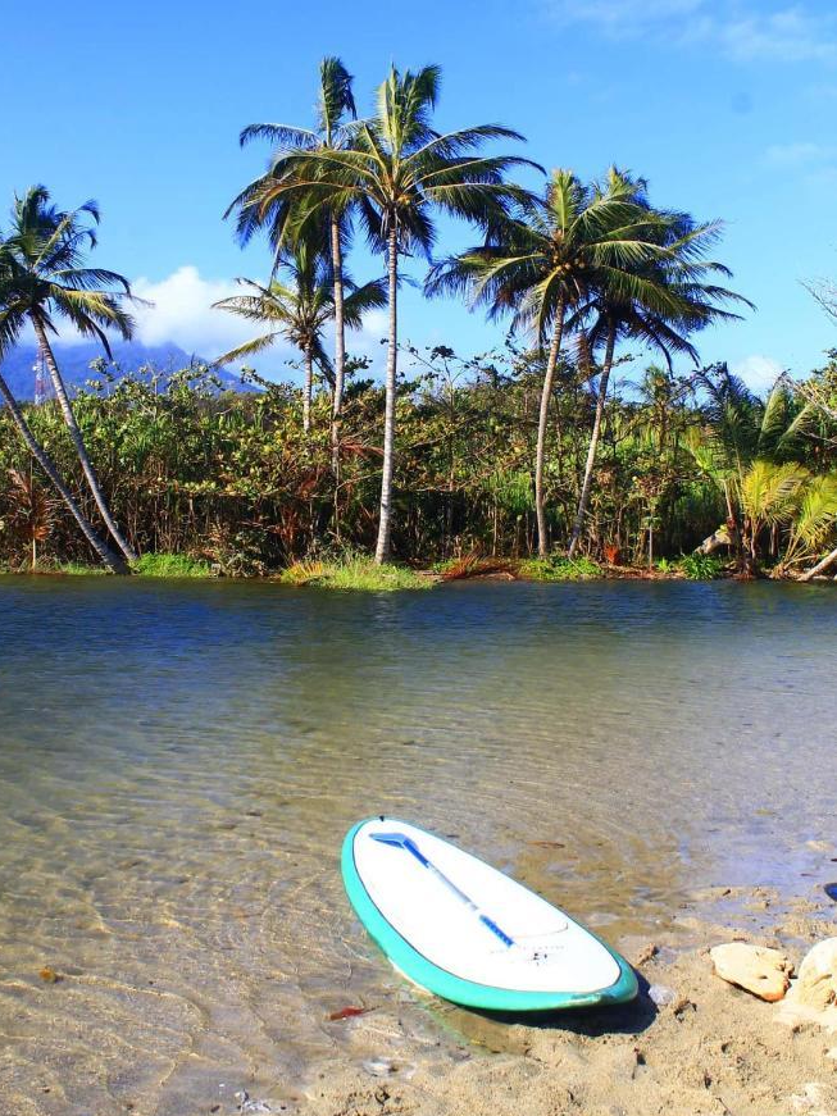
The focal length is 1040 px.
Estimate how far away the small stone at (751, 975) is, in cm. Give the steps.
Edge pixels: (711, 948), (789, 984)
Actual span ≈ 33.5 cm
Span in the image = √((789 − 711)² + (984 − 948)²) = 86 px
Distance from the camera = focal length × actual span ÷ span in the image = 1040 × 33.5 ÷ 86 = 405.1 cm
